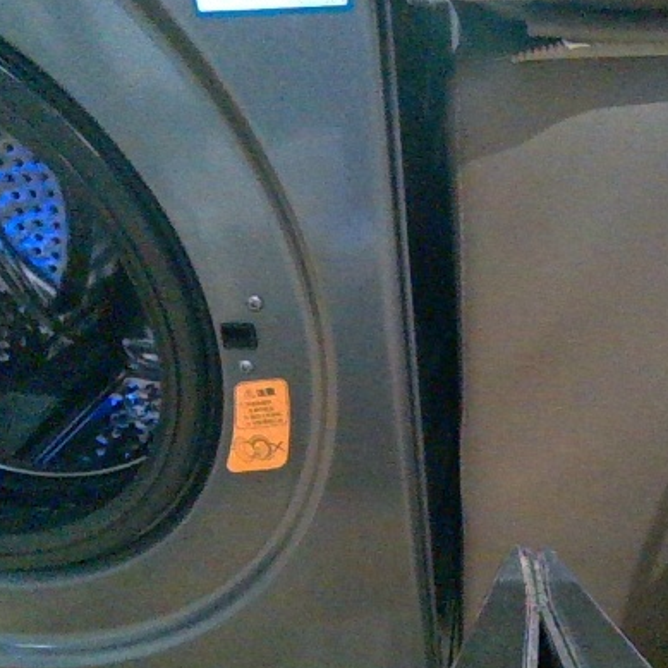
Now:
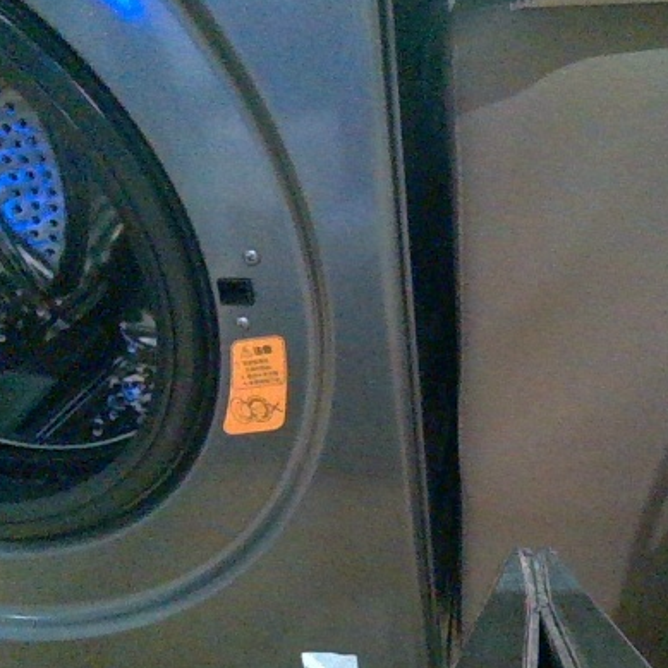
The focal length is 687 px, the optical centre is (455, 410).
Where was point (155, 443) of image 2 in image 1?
[157, 481]
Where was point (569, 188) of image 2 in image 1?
[570, 234]
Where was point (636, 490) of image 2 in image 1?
[636, 525]
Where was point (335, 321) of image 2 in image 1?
[337, 364]
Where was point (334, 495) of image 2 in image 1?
[335, 531]
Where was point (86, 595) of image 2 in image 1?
[90, 624]
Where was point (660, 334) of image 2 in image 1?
[660, 375]
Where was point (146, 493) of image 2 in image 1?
[149, 527]
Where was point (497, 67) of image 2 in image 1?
[498, 117]
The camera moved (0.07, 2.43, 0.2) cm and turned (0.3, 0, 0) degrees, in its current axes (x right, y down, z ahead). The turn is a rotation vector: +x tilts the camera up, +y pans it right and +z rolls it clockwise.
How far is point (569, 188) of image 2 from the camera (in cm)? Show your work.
Match in image 1: (570, 234)
Lens distortion: small
With the camera's turn undone = (570, 234) rotated by (-0.3, 0, 0) degrees = (570, 238)
Parallax in y = 238 - 188 = 50 px
Pixels from centre = 238 - 410 = -172 px
Depth = (focal length * move down - pixels from centre * move ahead) / parallax = (687 * 2.43 - (-172) * 0.2) / 50 = (1669.41 - (-34.4)) / 50 = 1703.81 / 50 = 34.1 cm
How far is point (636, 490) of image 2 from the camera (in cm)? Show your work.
Match in image 1: (636, 525)
Lens distortion: small
With the camera's turn undone = (636, 525) rotated by (-0.3, 0, 0) degrees = (636, 529)
Parallax in y = 529 - 490 = 39 px
Pixels from centre = 529 - 410 = 119 px
Depth = (focal length * move down - pixels from centre * move ahead) / parallax = (687 * 2.43 - 119 * 0.2) / 39 = (1669.41 - 23.8) / 39 = 1645.61 / 39 = 42.2 cm
